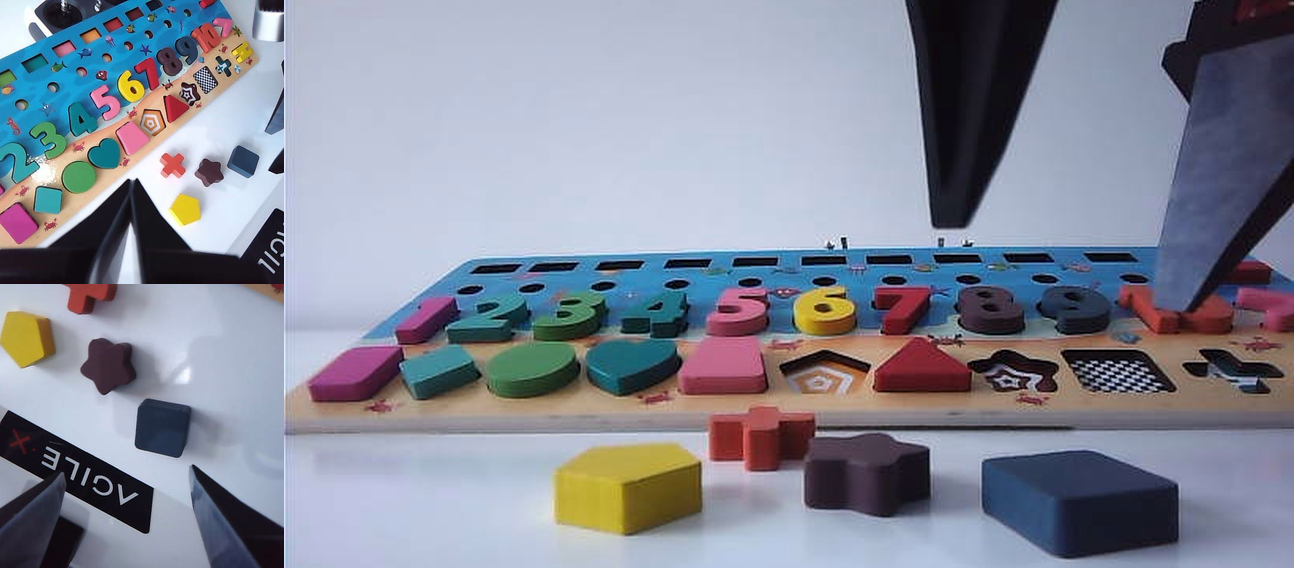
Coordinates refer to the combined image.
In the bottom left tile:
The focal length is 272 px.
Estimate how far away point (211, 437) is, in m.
0.171
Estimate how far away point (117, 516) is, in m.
0.273
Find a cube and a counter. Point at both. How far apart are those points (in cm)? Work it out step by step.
Cube: at (163, 427), depth ≈ 16.2 cm
Counter: at (259, 392), depth ≈ 15.1 cm
Gap across the image ≈ 5.6 cm
Depth gap = 16.2 - 15.1 = 1.1 cm
Total distance = √(gap across the image² + depth gap²) = √(5.6² + 1.1²) = 5.7 cm
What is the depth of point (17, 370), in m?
0.195
